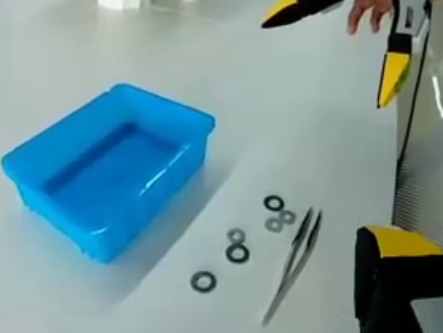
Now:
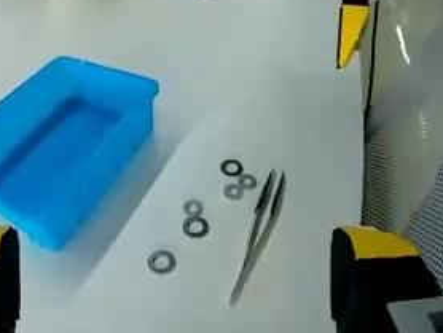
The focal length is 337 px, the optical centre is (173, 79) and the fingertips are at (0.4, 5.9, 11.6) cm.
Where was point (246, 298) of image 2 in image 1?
[278, 321]
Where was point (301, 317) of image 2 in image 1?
out of view
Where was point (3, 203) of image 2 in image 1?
[58, 213]
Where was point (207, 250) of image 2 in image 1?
[246, 275]
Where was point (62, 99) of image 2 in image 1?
[119, 123]
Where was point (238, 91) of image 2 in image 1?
[284, 131]
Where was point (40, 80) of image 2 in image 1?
[100, 104]
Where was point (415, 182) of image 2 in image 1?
[438, 229]
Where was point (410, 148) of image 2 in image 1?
[436, 199]
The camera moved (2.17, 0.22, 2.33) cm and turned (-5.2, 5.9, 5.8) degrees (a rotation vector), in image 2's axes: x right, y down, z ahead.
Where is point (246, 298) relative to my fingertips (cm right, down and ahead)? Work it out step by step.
Same point in image 1: (278, 321)
Lens distortion: too large to triangulate
Depth by eye: about 18.3 cm
Right of the camera: about 4.8 cm
Down from the camera: about 14.3 cm
From the fingertips = (right, down, depth) - fingertips = (4.8, 14.3, 18.3) - (0.4, 5.9, 11.6) = (4.4, 8.4, 6.7) cm
Would the fingertips close on that exact spot? no
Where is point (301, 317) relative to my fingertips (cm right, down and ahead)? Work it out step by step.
Same point in image 1: out of view, so can't triangulate
Depth by eye: about 16.6 cm
Right of the camera: about 8.3 cm
Down from the camera: about 15.4 cm
From the fingertips = (right, down, depth) - fingertips = (8.3, 15.4, 16.6) - (0.4, 5.9, 11.6) = (7.9, 9.5, 5.0) cm
Would the fingertips close on that exact spot? no
